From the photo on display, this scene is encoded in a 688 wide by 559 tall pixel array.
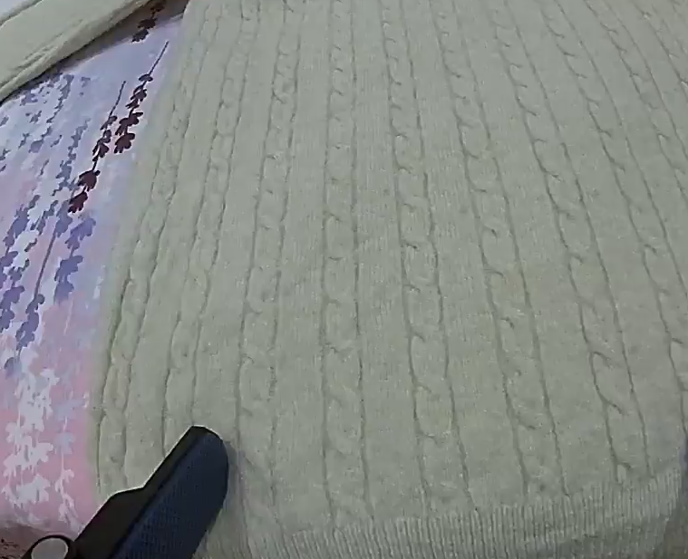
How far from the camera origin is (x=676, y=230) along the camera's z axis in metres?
0.117

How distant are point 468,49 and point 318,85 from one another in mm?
50

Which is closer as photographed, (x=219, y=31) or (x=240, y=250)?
(x=240, y=250)

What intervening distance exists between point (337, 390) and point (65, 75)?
205 mm

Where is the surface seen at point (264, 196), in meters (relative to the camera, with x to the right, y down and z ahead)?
(-0.022, -0.022, 0.149)

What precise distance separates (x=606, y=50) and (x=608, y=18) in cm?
2.1

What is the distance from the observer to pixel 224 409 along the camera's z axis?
11.9 centimetres

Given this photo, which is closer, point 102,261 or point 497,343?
point 497,343

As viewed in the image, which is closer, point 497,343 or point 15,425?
point 497,343

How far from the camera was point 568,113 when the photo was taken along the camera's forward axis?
14.4 centimetres

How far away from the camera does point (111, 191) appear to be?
0.175m

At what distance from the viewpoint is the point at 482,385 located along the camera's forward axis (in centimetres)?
10.9

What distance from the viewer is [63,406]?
13.6 centimetres

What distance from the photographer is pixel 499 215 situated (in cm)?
13.2

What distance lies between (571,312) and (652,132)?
64 millimetres

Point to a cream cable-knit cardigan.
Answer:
(462, 190)

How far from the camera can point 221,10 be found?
205 millimetres

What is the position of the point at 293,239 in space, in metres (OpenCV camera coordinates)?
(-0.013, -0.010, 0.140)
